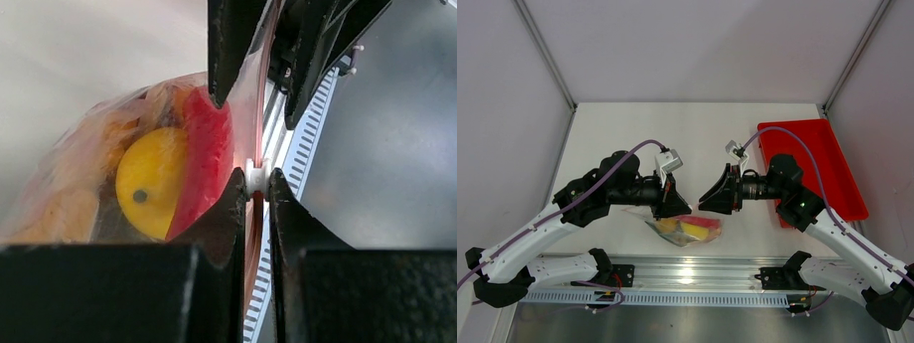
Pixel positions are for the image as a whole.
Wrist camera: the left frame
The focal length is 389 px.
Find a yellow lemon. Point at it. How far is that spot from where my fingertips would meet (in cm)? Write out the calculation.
Where the fingertips would meet: pixel (259, 175), depth ≈ 14.9 cm
Yellow lemon: pixel (146, 187), depth ≈ 25.9 cm
Forward = object depth - fingertip depth = 25.9 - 14.9 = 11.0 cm
Right of the fingertips ≈ -7.6 cm
Down from the fingertips ≈ 2.1 cm
Distance = √(forward² + right² + down²) = √(11.0² + (-7.6)² + 2.1²) = 13.5 cm
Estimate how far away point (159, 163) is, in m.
0.26
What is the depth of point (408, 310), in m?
0.03
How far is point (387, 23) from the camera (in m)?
0.66
